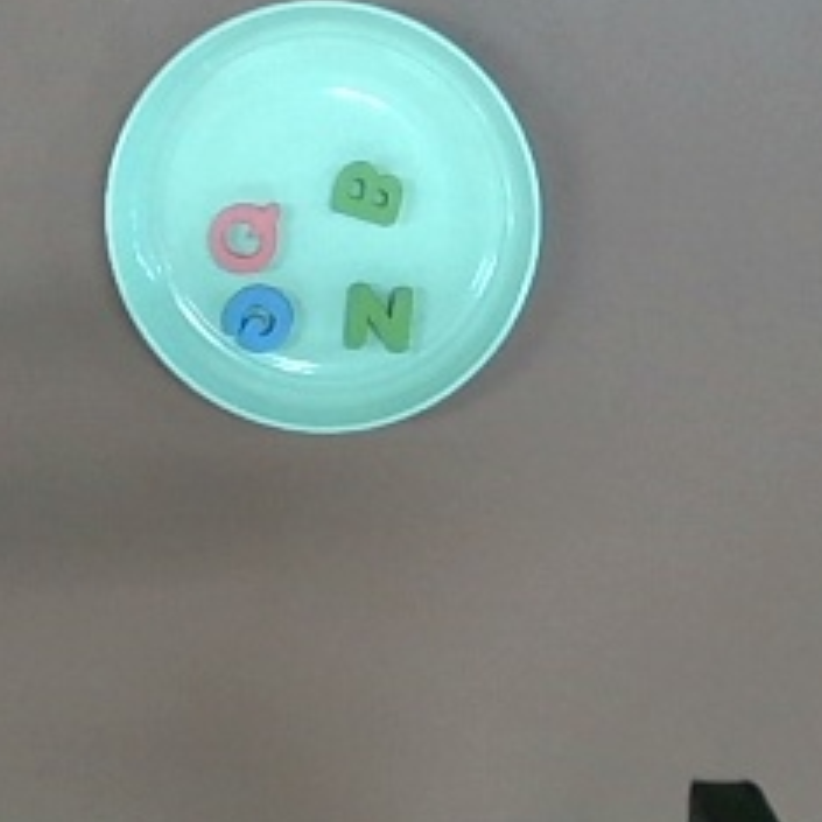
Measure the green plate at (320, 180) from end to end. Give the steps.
True size ~ 19.8 cm
Opposite edges: (170, 63), (477, 370)
Apparent size = sqrt((477 - 170)**2 + (370 - 63)**2) = 434 px
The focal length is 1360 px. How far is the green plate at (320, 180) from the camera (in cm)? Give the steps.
Distance from the camera = focal length * true size / apparent size = 1360 * 19.8 / 434 = 62.0 cm
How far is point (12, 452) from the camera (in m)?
0.667
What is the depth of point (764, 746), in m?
0.686
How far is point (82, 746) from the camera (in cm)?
69.8
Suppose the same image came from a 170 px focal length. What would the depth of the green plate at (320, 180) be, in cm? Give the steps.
Distance from the camera = focal length * true size / apparent size = 170 * 19.8 / 434 = 7.8 cm
